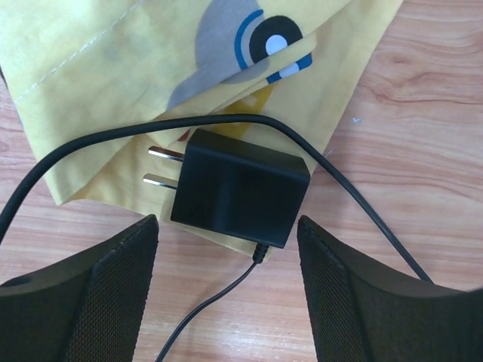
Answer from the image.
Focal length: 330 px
For the yellow cloth at (150, 68) to line up with the gripper, a person would need to move it in this view to the right.
The yellow cloth at (150, 68) is placed, relative to the black adapter at (240, 197), to the left in this shot.
The way the yellow cloth at (150, 68) must go, vertically in the frame, to land at the black adapter at (240, 197) is down.
